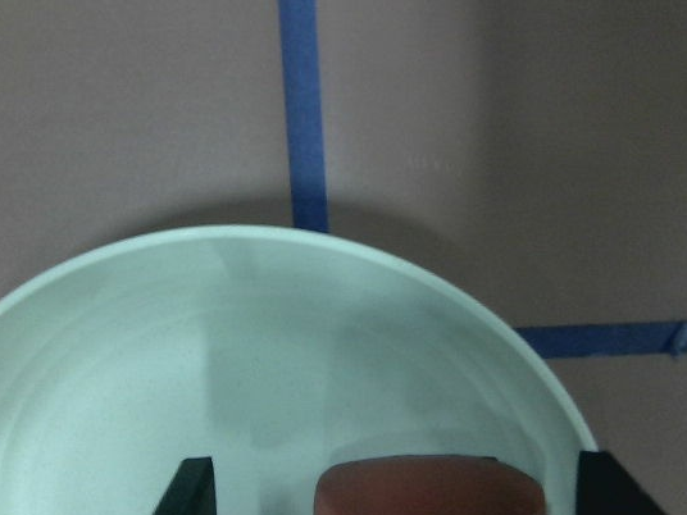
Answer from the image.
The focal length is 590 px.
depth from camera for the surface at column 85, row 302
15.7 cm

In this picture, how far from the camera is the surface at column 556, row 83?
16.3 cm

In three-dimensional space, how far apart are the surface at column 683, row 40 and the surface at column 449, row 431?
12.7 cm

